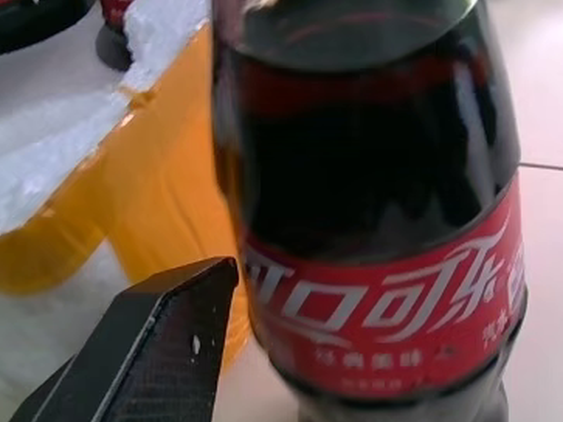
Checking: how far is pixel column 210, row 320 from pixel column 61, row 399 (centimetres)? That's roughly 2.7cm.
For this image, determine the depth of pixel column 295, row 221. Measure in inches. Somewhere near 3.2in.
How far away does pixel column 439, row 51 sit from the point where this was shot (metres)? Estimated at 0.071m.
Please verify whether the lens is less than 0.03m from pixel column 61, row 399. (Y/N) N
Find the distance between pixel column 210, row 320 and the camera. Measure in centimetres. That's 8.8cm.
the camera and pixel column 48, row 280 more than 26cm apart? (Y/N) N
